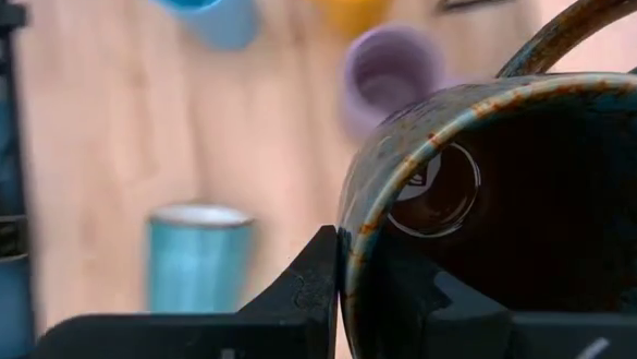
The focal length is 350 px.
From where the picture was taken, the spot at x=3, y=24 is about 40 cm away.
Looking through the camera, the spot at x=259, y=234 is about 38 cm away.
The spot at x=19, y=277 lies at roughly 38 cm from the camera.
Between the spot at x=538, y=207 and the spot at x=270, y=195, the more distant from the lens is the spot at x=270, y=195.
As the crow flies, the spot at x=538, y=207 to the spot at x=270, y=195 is 27 cm.
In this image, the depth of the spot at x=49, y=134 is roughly 40 cm.
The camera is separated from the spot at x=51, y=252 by 39 cm.
